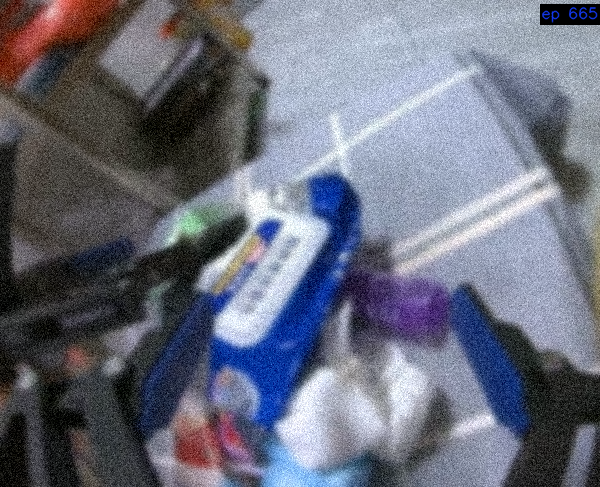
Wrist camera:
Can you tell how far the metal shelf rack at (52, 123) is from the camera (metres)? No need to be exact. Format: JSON {"estimate_m": 0.34}
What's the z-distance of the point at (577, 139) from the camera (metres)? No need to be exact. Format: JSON {"estimate_m": 0.35}
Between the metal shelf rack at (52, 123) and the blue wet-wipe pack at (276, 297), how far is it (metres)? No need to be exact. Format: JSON {"estimate_m": 0.38}
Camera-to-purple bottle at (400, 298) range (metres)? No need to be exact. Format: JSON {"estimate_m": 0.19}
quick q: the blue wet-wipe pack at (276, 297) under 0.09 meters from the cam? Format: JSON {"estimate": false}
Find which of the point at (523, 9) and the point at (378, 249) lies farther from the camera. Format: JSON {"estimate": "point at (523, 9)"}
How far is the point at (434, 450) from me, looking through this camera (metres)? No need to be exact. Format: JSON {"estimate_m": 0.16}
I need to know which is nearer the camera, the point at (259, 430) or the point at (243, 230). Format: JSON {"estimate": "point at (259, 430)"}
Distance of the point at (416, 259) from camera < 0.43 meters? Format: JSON {"estimate": true}
